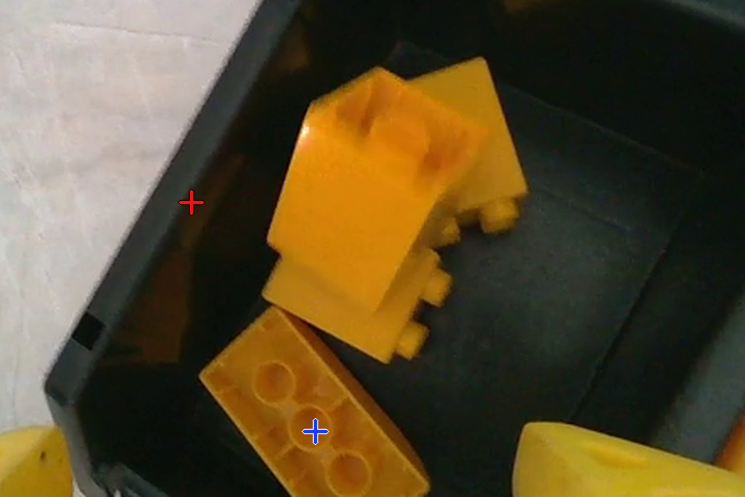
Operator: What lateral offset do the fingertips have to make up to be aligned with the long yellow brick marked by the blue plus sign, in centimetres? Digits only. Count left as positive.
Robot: -0.8
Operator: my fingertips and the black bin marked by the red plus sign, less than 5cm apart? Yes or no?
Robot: no
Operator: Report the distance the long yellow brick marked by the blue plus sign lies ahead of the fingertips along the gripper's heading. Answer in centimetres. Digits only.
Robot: 7.1
